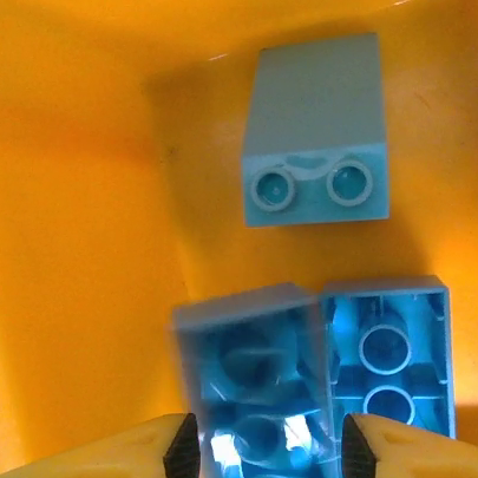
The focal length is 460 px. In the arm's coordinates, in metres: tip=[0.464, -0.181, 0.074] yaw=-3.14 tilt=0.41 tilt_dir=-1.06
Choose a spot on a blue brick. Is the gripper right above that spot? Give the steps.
Blue brick: at (257, 420)
Where the gripper would land: (277, 420)
Gap right in the picture: about -0.004 m
Gap up in the picture: about 0.000 m
Picture right, in the arm's axes = (cos(yaw), sin(yaw)) = (cos(-3.14), sin(-3.14)) = (-1.000, -0.002)
Picture up, in the arm's axes = (-sin(yaw), cos(yaw)) = (0.002, -1.000)
Move = gap right * picture right + gap up * picture up = -0.004 * (-1.000, -0.002) + 0.000 * (0.002, -1.000) = (0.004, 0.000) m
Target = tip + move = (0.464, -0.181) + (0.004, 0.000) = (0.468, -0.181) m
Distance to move = sqrt(0.004^2 + 0.000^2) = 0.004 m
Lined up (within 0.02 m)? 0.004 < 0.02, so yes
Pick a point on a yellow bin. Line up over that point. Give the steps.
Yellow bin: at (57, 218)
Where the gripper would land: (277, 420)
Gap right in the picture: about -0.043 m
Gap up in the picture: about 0.045 m
Picture right, in the arm's axes = (cos(yaw), sin(yaw)) = (cos(-3.14), sin(-3.14)) = (-1.000, -0.002)
Picture up, in the arm's axes = (-sin(yaw), cos(yaw)) = (0.002, -1.000)
Move = gap right * picture right + gap up * picture up = -0.043 * (-1.000, -0.002) + 0.045 * (0.002, -1.000) = (0.043, -0.045) m
Target = tip + move = (0.464, -0.181) + (0.043, -0.045) = (0.507, -0.226) m
Distance to move = sqrt(0.043^2 + (-0.045)^2) = 0.062 m
Lined up before moving (within 0.02 m)? 0.062 >= 0.02, so no
